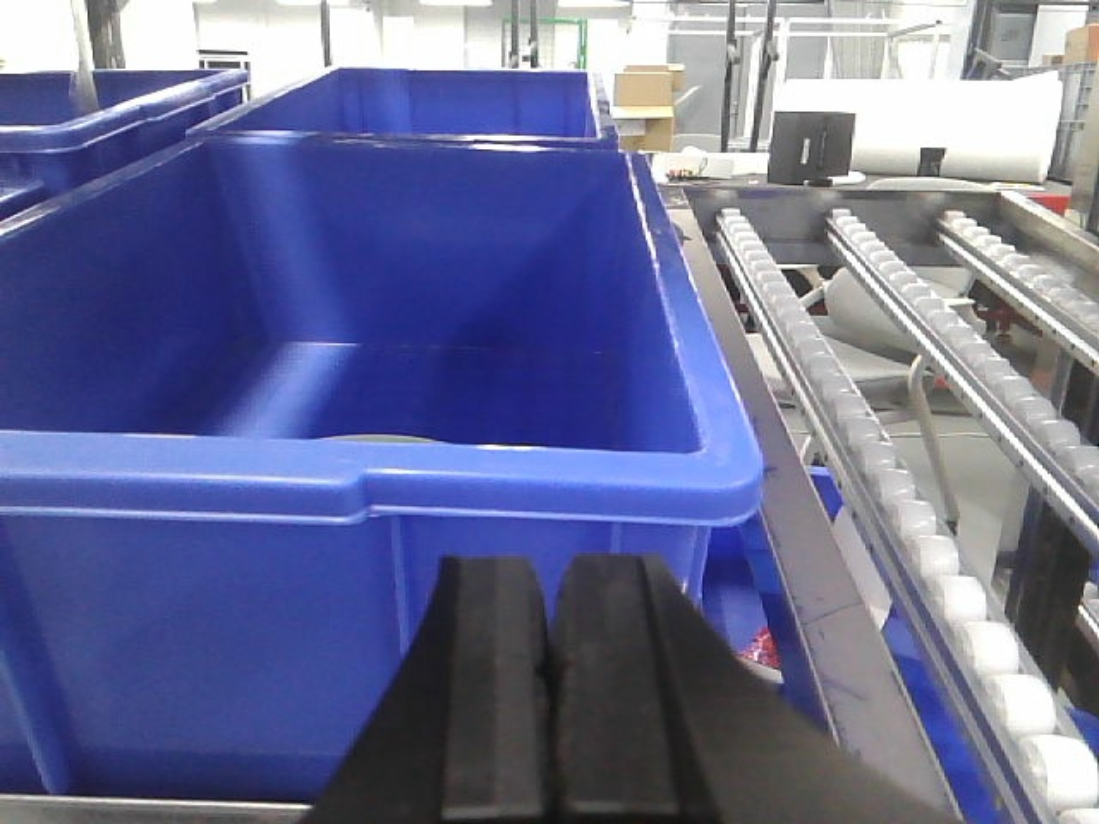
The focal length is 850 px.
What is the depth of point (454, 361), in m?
0.706
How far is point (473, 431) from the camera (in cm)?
60.3
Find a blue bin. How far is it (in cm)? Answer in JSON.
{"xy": [502, 107], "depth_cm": 110.8}
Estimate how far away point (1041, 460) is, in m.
0.641
